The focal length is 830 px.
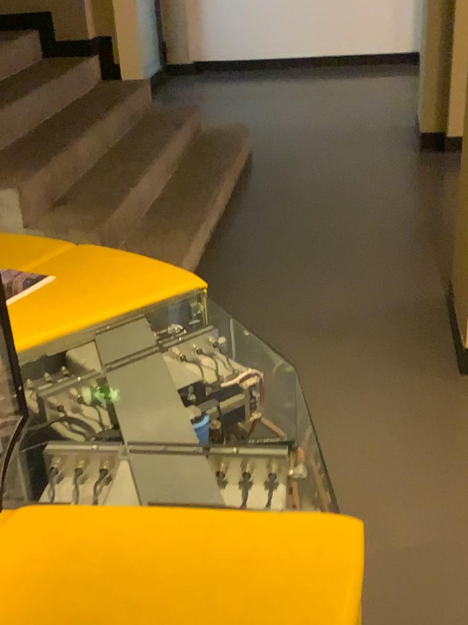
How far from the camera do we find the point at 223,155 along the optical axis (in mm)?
4669

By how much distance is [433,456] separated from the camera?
88.1 inches

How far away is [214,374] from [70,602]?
0.76 meters

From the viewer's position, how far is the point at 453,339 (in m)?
2.69

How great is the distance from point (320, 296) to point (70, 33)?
2.67 meters

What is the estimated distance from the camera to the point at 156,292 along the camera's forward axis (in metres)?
2.13

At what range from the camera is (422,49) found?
194 inches

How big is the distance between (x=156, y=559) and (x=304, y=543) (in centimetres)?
22

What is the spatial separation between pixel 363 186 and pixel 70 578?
11.3ft

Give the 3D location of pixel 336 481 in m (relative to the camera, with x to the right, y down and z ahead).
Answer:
(0.27, 0.44, 2.18)

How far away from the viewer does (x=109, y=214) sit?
3.55 metres

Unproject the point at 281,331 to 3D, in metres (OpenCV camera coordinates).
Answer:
(0.17, 0.07, 2.97)

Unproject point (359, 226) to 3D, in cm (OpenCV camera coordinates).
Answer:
(58, -40, 386)

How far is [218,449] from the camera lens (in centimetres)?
153

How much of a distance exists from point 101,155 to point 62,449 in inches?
106

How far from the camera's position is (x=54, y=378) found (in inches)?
72.9

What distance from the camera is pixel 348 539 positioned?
1.23 meters
